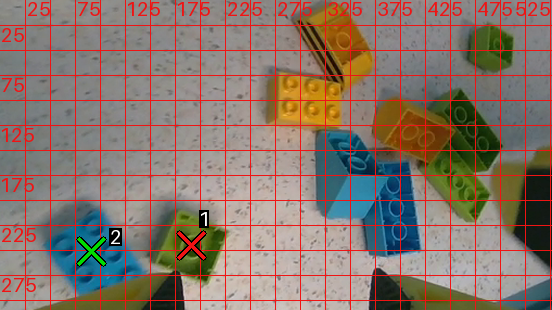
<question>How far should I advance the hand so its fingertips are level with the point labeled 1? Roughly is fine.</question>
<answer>Approx. 11 cm.</answer>
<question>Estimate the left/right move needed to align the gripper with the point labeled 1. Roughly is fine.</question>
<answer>5 cm to the left.</answer>
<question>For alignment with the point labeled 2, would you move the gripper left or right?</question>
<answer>Going by the photo, left.</answer>
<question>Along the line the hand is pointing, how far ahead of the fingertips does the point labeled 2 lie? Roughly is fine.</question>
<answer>Around 9 cm forward.</answer>
